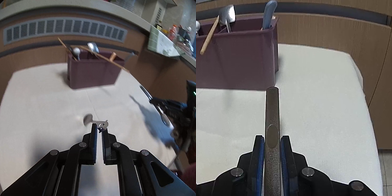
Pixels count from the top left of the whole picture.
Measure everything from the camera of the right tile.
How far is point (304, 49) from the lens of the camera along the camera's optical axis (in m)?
0.38

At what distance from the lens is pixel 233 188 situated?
2.52 inches

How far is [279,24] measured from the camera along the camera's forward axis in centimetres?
36.6

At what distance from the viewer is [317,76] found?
11.92 inches

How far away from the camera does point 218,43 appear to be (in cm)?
20.8

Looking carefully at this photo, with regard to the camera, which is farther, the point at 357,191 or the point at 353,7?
the point at 353,7

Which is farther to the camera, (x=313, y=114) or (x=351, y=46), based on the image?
(x=351, y=46)

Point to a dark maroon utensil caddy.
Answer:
(231, 60)

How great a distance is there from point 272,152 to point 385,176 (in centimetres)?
78.2

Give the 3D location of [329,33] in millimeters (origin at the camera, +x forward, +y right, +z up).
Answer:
(366, 90, 153)

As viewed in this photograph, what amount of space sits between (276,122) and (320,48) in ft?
1.00

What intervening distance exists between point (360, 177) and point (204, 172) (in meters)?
0.18

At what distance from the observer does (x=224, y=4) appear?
335mm

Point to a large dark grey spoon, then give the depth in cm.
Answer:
(272, 120), 13.8 cm

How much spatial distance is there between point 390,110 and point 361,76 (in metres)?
0.20

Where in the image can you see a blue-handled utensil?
[269,13]

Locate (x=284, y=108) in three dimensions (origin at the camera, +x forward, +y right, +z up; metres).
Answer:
(0.237, -0.014, -0.016)

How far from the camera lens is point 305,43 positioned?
15.40 inches

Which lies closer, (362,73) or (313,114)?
(313,114)

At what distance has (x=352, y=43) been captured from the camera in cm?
37.0
